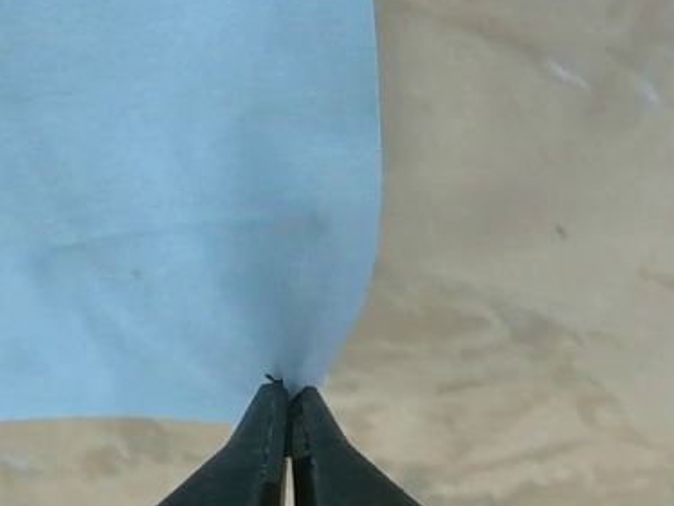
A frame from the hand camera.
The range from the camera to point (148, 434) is 7 inches.
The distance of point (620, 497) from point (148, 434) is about 6 inches.
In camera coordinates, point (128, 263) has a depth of 6 inches.
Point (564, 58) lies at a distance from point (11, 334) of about 5 inches.
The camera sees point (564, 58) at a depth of 6 inches.
